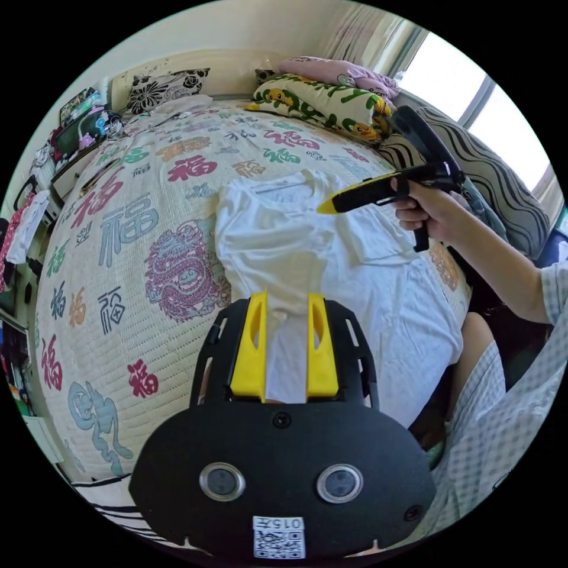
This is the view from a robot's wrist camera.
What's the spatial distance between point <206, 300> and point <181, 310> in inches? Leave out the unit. 1.4
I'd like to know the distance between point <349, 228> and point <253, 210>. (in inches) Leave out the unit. 7.5
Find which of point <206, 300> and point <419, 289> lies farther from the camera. point <419, 289>
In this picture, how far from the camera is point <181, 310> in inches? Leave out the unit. 7.4
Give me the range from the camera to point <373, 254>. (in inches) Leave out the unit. 11.7
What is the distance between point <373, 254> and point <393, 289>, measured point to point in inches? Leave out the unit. 3.0
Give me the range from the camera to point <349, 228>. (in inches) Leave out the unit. 12.2
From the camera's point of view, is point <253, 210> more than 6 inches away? yes
